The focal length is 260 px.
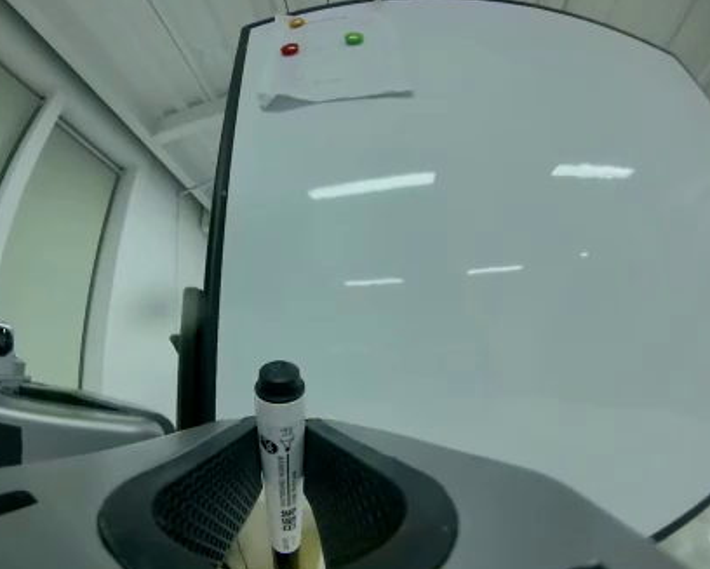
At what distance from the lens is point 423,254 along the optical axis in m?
0.233

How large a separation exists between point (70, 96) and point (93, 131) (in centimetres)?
29.7

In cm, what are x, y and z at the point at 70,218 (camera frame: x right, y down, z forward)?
(-177.2, -44.8, 102.5)

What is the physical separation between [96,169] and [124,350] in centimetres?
134.2

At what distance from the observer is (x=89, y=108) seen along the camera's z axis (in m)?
0.900

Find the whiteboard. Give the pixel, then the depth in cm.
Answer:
(505, 279), 22.6 cm

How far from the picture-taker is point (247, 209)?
252 mm

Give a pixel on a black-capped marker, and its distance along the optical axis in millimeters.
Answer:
[277, 444], 85 millimeters

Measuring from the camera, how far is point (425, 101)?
276 millimetres

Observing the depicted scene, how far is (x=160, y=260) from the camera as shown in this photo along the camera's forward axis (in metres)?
1.669

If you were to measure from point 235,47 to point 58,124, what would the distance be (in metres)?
1.263

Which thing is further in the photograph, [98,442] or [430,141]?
[430,141]

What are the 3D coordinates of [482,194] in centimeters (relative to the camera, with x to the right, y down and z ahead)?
(12.4, -8.4, 24.5)

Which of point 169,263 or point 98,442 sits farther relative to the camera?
point 169,263

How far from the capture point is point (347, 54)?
0.998 feet

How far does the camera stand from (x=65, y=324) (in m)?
1.011

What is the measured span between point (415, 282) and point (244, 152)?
238 mm

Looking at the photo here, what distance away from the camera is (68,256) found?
1.033 m

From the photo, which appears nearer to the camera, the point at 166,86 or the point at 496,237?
the point at 496,237
